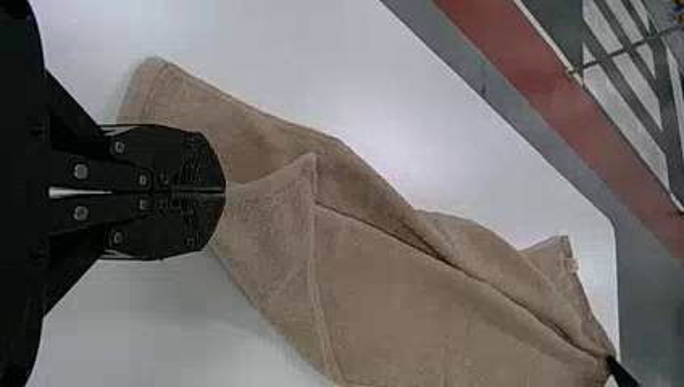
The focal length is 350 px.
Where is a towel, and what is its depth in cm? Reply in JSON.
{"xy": [402, 297], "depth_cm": 40.5}
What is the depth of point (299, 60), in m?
0.393
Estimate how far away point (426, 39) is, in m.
1.947
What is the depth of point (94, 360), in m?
0.241
